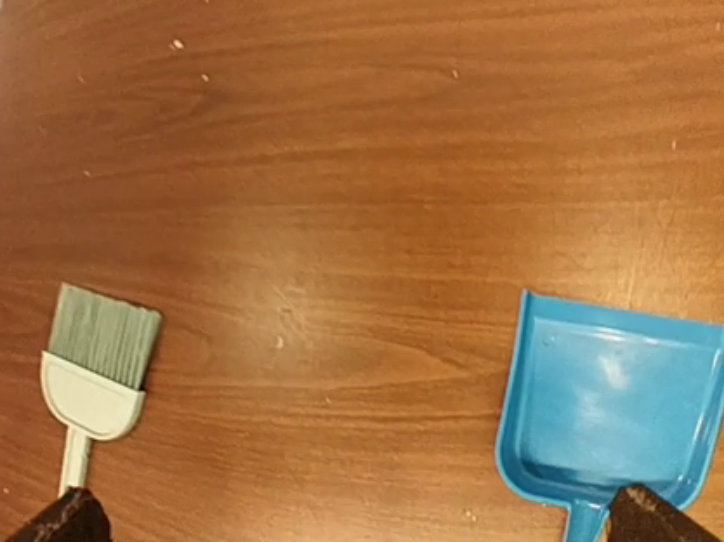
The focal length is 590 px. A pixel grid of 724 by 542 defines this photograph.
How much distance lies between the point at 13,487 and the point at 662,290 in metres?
0.560

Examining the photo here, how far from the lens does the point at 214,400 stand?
15.72 inches

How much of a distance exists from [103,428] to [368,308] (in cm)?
24.0

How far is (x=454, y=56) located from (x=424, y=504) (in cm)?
28.7

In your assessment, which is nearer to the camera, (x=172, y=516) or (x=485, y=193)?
(x=485, y=193)

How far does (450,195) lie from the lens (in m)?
0.361

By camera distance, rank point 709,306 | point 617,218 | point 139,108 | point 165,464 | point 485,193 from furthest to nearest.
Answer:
point 139,108 → point 165,464 → point 485,193 → point 617,218 → point 709,306

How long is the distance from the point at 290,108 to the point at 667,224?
0.883 feet

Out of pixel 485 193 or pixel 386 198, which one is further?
pixel 386 198

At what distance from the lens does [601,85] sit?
1.095 feet

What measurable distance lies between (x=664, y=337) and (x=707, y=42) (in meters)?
0.188

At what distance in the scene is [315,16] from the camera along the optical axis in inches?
16.66

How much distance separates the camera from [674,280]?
11.88 inches

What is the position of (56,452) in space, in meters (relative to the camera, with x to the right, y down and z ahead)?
(-0.264, 0.163, 0.451)

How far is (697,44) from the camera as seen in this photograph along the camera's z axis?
313 mm

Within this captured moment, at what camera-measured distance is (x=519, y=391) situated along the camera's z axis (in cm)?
31.9

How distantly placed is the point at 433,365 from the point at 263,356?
0.383ft

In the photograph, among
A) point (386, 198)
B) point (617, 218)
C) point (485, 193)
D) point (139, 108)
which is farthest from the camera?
point (139, 108)

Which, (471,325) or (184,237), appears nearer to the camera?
(471,325)

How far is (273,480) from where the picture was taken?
14.66 inches

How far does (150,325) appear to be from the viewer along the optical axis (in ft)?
1.395

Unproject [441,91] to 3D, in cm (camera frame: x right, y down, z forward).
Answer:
(5.3, -11.8, 37.4)

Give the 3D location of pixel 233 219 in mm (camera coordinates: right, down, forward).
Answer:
(-93, -36, 418)
